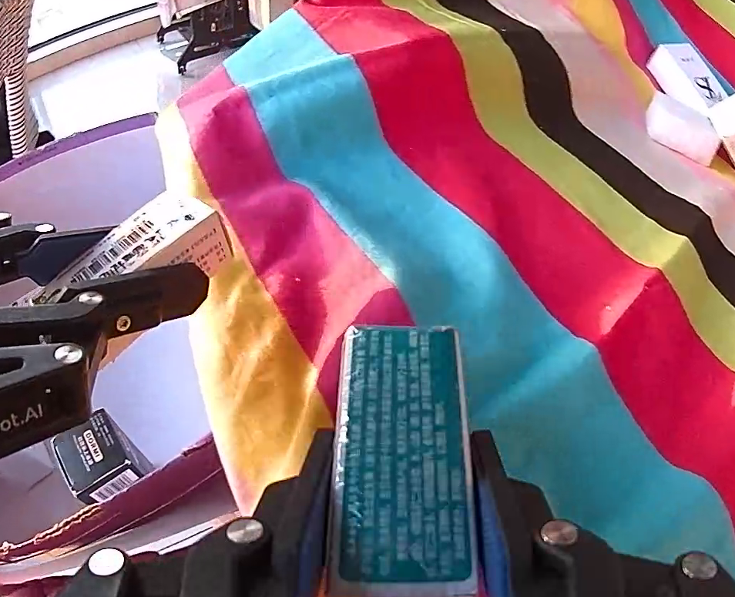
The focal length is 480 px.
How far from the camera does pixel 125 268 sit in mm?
142

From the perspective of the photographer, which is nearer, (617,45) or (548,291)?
(548,291)

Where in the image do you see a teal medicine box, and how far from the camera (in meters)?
(401, 455), 0.099 meters

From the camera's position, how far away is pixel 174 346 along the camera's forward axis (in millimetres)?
339

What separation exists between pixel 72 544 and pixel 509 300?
8.47 inches

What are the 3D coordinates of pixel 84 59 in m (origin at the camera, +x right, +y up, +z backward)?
(-1.473, 1.232, -1.892)

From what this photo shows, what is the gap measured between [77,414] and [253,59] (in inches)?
10.73

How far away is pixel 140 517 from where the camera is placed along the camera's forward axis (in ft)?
0.540

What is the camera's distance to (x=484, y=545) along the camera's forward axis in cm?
8.4

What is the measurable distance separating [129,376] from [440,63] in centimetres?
30.4

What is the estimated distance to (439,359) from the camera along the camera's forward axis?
0.117 m

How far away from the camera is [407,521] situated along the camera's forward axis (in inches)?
3.49

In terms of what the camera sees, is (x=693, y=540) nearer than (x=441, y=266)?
Yes

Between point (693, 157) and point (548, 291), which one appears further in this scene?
point (693, 157)

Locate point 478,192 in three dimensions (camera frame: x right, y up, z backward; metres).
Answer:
(0.057, 0.055, -0.238)

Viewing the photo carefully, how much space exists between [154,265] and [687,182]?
1.063 feet

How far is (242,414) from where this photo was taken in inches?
6.13

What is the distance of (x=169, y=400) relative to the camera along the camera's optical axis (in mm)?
310
